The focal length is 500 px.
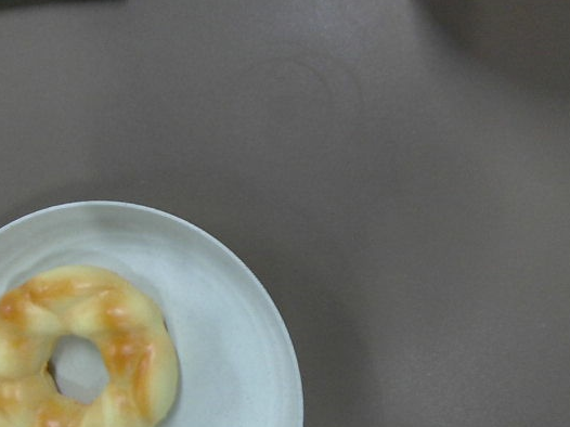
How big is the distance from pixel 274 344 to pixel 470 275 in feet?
0.35

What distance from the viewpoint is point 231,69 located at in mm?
269

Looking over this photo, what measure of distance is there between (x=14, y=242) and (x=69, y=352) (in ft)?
0.21

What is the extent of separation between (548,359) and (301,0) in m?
0.23

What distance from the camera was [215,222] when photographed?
0.888 feet

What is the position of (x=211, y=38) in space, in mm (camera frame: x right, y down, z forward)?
(-40, -95, 269)

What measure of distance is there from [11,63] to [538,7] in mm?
287

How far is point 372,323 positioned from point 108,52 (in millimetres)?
204

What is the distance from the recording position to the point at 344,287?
10.39 inches

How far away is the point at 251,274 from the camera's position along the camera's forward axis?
0.24m

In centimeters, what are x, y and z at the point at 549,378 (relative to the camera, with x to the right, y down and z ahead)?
(13.4, 8.4, 25.5)

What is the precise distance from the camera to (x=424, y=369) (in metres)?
0.26

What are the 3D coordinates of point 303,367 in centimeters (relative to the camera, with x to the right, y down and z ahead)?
(1.0, 8.1, 26.6)

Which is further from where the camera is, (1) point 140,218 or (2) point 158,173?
(2) point 158,173

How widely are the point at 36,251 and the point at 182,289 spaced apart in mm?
78

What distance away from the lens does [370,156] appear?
0.860ft

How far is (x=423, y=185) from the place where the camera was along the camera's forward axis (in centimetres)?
26.0

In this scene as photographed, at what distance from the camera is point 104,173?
10.85 inches

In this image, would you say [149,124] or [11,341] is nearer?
[11,341]

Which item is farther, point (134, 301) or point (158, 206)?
point (158, 206)

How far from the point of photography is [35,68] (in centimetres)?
27.8
